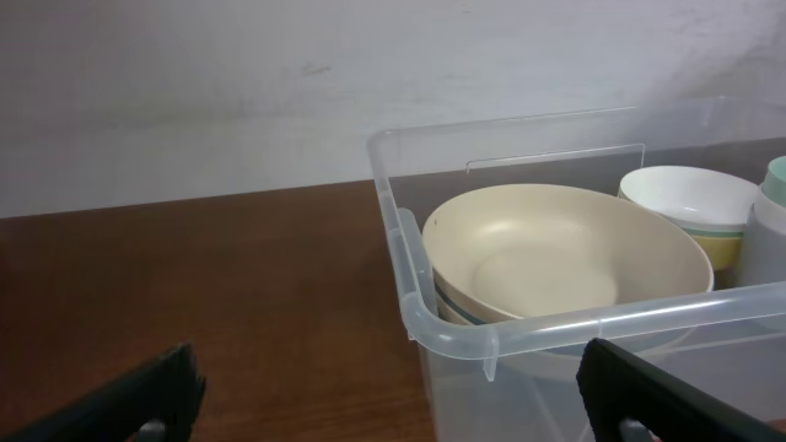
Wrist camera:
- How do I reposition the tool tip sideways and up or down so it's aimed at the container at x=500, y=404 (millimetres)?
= right: 69 and down: 146
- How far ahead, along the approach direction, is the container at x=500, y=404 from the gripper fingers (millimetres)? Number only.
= 107
